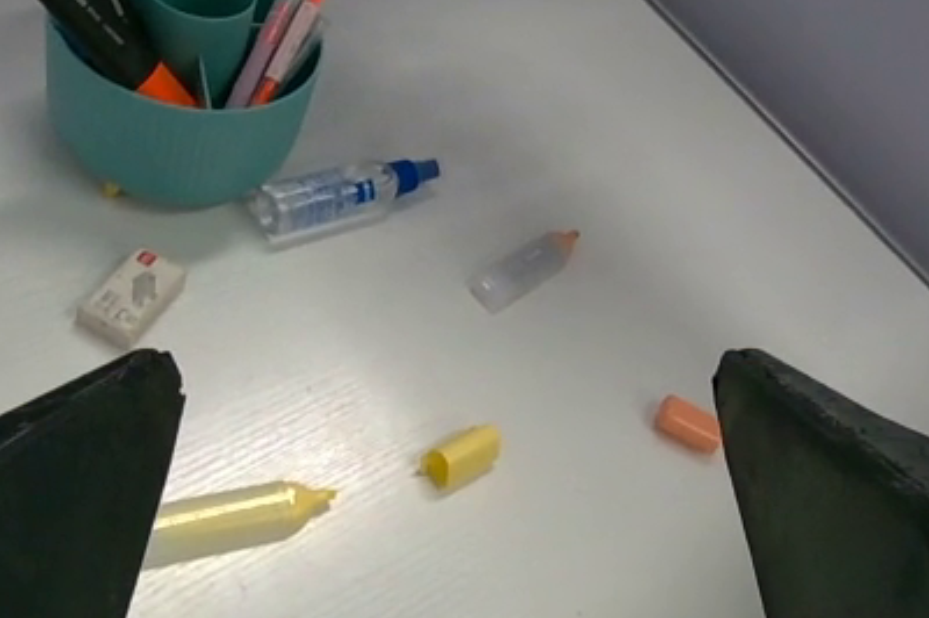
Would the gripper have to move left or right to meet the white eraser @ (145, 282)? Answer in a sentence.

In the photo, the white eraser @ (145, 282) is found to the left of the gripper.

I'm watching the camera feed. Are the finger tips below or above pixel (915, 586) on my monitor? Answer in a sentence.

In the image, the finger tips are above pixel (915, 586).

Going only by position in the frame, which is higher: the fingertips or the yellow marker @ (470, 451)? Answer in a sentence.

In the frame, the fingertips appear higher than the yellow marker @ (470, 451).

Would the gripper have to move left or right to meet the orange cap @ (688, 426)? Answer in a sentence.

In the photo, the orange cap @ (688, 426) is found to the right of the gripper.

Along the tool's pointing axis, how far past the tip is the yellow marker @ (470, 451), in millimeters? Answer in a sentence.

The fingertips would draw level with the yellow marker @ (470, 451) after a forward move of 146 mm.

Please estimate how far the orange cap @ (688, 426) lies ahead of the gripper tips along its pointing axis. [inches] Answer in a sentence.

Along the tool axis, the orange cap @ (688, 426) sits beyond the tool tip by 7.6 in.

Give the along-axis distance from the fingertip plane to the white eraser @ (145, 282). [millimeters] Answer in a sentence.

Counting only the direction the gripper points, the white eraser @ (145, 282) is ahead of the jaw tips by 213 mm.

